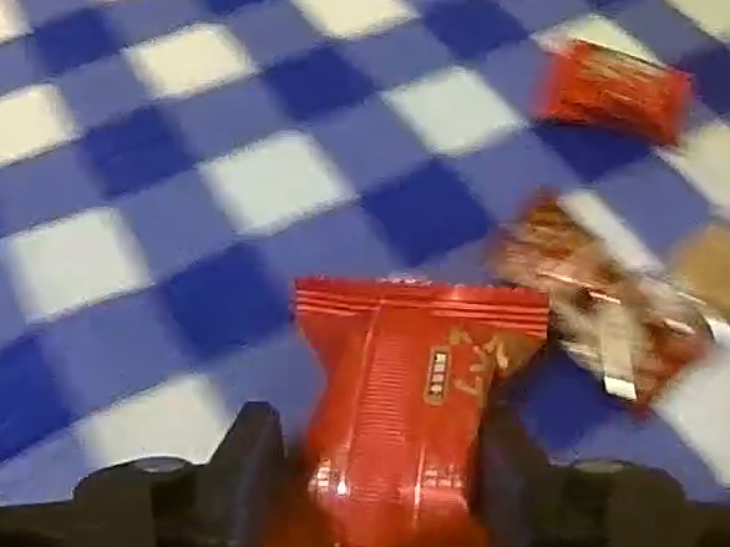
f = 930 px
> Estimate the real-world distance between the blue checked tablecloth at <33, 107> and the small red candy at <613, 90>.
About 16.1 cm
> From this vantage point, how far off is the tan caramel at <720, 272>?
About 20.6 cm
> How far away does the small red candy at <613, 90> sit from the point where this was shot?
About 24.5 cm
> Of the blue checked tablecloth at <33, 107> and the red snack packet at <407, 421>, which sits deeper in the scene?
The blue checked tablecloth
